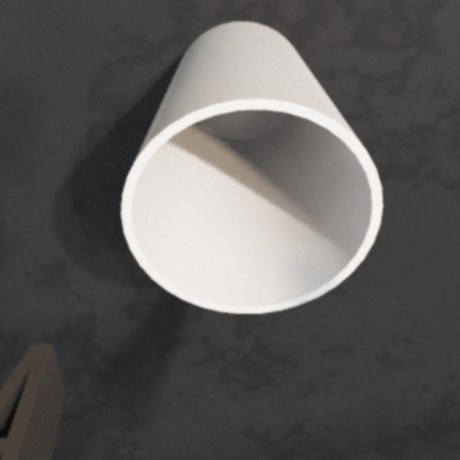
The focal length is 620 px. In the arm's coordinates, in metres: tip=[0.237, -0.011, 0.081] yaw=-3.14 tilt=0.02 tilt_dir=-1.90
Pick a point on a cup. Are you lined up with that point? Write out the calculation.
Cup: pixel (249, 179)
Where the gripper would land: (244, 77)
Gap right in the image ~ 0.002 m
Gap up in the image ~ -0.035 m
Image right, in the arm's axes = (cos(yaw), sin(yaw)) = (cos(-3.14), sin(-3.14)) = (-1.000, -0.002)
Image up, in the arm's axes = (-sin(yaw), cos(yaw)) = (0.002, -1.000)
Move = gap right * image right + gap up * image up = 0.002 * (-1.000, -0.002) + (-0.035) * (0.002, -1.000) = (-0.002, 0.035) m
Goal = tip + move = (0.237, -0.011) + (-0.002, 0.035) = (0.235, 0.024) m
Length of the move = sqrt((-0.002)**2 + 0.035**2) = 0.035 m
Lined up (within 0.02 m)? 0.035 >= 0.02, so no
